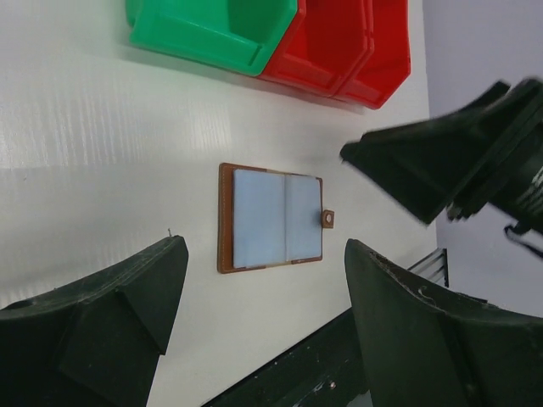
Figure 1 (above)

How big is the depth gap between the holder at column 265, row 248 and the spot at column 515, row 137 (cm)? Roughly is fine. 15
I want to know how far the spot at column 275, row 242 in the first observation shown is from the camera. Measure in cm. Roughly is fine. 35
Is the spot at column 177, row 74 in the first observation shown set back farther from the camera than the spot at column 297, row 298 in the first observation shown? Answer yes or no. no
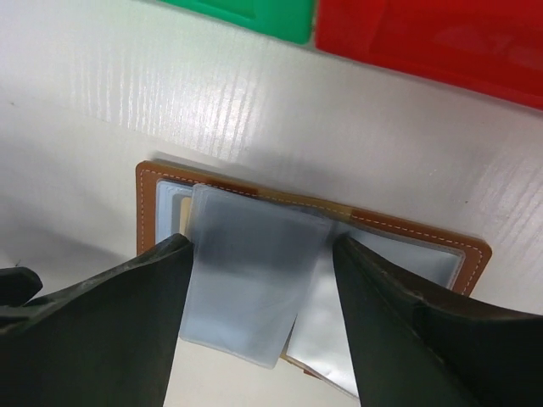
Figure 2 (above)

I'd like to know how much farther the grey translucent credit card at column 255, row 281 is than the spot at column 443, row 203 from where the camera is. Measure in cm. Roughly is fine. 2
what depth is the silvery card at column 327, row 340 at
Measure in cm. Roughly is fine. 18
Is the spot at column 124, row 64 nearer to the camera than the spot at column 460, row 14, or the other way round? spot at column 460, row 14
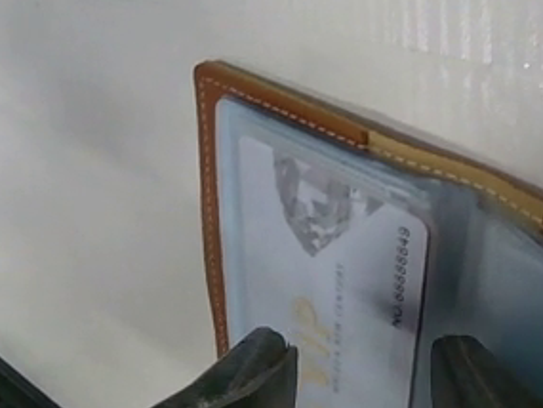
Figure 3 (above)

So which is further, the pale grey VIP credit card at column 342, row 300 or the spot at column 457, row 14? pale grey VIP credit card at column 342, row 300
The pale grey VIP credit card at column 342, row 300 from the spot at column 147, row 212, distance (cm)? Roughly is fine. 10
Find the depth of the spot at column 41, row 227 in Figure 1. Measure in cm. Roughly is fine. 20
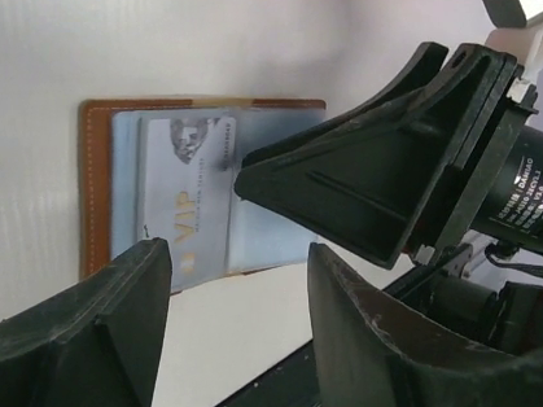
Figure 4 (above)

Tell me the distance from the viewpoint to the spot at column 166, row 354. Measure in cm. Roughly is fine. 28
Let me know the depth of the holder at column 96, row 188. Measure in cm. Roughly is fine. 22
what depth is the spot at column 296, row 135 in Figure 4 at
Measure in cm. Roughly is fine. 26
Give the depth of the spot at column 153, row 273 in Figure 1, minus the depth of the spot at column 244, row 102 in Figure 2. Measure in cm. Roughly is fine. -3
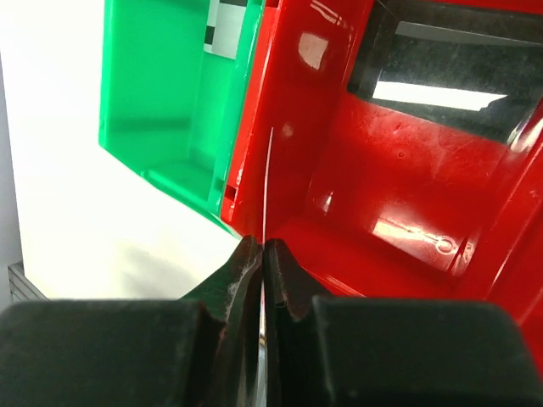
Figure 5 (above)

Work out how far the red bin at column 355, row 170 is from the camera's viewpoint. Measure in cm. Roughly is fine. 21
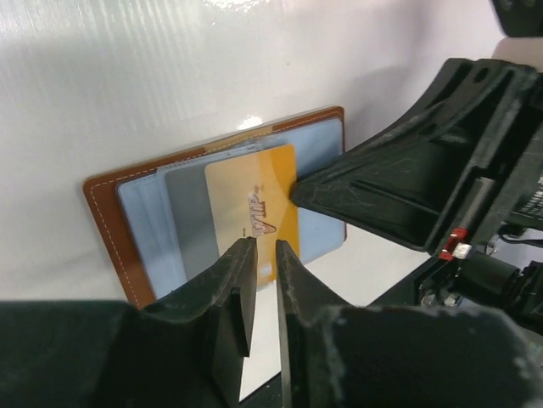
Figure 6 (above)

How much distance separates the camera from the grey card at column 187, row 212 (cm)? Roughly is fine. 17
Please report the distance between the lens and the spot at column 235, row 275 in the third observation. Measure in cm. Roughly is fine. 20
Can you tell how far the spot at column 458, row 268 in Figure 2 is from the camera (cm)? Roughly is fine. 15
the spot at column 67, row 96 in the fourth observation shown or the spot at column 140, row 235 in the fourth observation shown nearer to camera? spot at column 67, row 96 in the fourth observation shown
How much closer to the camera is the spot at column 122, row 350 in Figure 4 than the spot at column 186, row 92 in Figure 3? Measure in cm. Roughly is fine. 11
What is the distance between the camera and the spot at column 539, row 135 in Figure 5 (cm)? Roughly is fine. 16
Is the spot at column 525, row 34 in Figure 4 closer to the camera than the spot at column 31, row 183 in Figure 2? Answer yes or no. no
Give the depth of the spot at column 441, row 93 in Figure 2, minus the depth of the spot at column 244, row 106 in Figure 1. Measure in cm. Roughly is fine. -20
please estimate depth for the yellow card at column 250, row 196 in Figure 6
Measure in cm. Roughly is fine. 19
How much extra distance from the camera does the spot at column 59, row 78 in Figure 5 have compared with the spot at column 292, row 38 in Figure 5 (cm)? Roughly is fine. 26
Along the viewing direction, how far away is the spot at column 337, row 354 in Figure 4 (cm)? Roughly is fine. 9
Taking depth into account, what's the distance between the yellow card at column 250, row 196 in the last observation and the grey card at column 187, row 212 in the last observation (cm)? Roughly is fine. 4
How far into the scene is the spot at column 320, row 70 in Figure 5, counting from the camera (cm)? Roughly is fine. 18
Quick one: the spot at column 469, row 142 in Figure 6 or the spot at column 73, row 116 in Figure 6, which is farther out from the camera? spot at column 469, row 142 in Figure 6
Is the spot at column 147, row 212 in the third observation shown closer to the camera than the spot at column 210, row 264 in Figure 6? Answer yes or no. no
